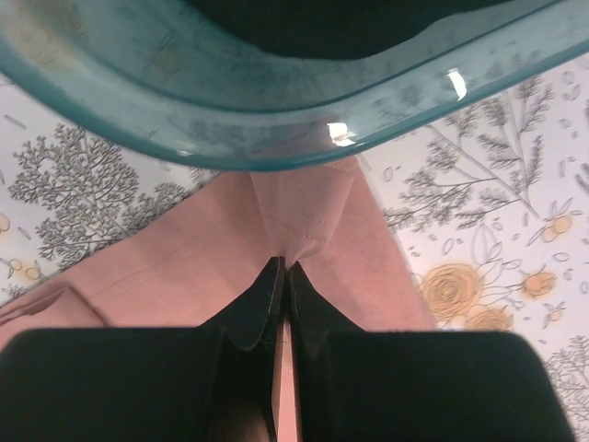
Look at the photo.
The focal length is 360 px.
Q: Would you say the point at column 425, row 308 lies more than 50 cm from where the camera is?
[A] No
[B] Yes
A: A
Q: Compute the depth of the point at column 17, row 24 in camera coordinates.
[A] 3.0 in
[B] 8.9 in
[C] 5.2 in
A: A
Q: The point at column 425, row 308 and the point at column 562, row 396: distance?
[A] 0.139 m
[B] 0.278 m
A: A
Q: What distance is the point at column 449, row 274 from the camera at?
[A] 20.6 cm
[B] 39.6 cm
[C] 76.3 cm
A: A
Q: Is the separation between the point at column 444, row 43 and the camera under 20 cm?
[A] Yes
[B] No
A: A
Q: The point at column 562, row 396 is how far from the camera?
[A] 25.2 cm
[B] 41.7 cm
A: A
